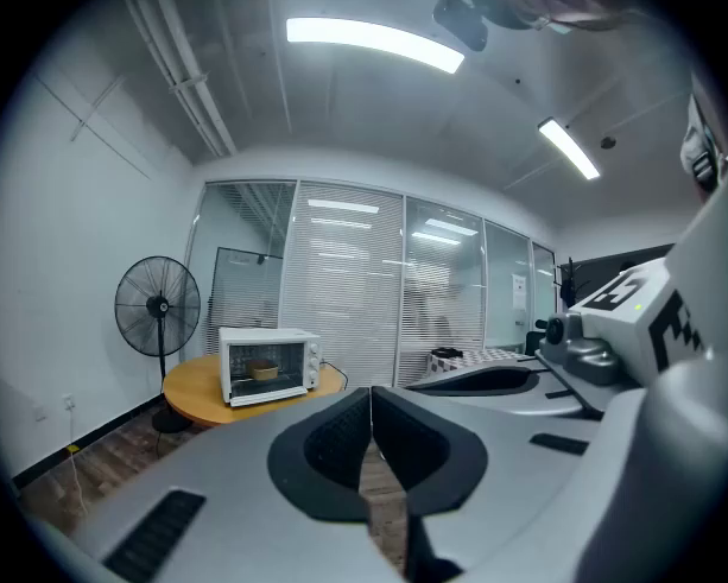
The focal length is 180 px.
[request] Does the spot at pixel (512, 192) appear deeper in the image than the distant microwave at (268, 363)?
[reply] yes
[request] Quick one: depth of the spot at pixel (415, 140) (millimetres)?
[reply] 1792 millimetres
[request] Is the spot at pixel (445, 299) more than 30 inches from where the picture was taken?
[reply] yes
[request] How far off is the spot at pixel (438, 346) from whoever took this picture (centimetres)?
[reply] 168.3 centimetres
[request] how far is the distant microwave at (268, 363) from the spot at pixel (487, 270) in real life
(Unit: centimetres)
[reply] 228.8 centimetres
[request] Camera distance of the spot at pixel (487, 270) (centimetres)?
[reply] 186.3 centimetres
